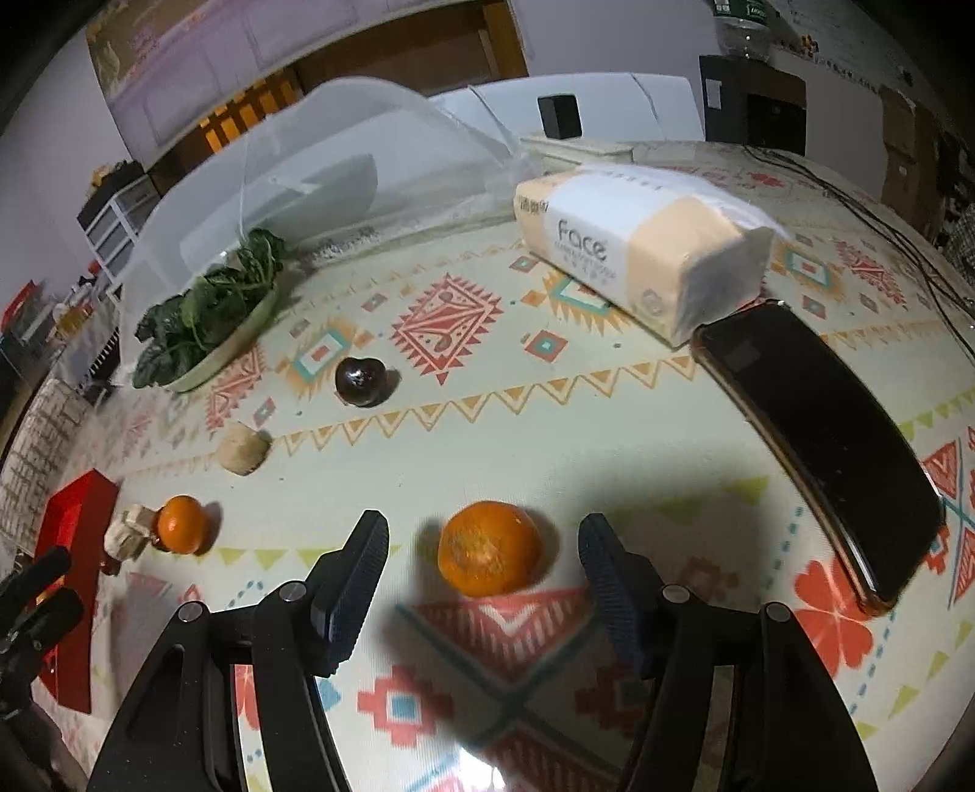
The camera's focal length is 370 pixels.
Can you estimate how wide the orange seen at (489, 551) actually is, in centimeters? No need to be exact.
3
